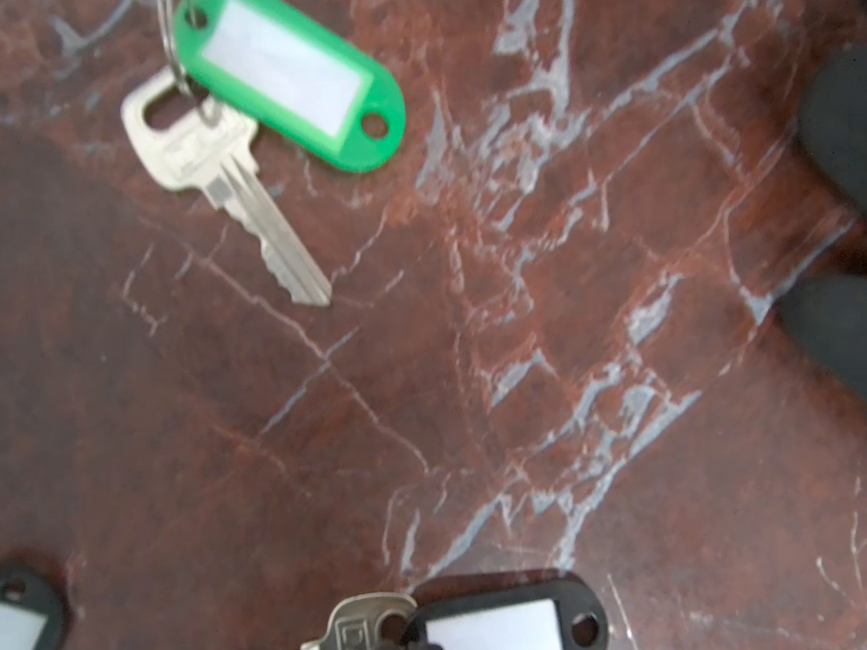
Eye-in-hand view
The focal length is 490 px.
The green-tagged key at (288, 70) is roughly 2 cm across.
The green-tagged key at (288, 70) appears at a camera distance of 10 cm.
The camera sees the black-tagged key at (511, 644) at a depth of 11 cm.
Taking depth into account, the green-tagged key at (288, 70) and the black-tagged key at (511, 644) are 12 cm apart.
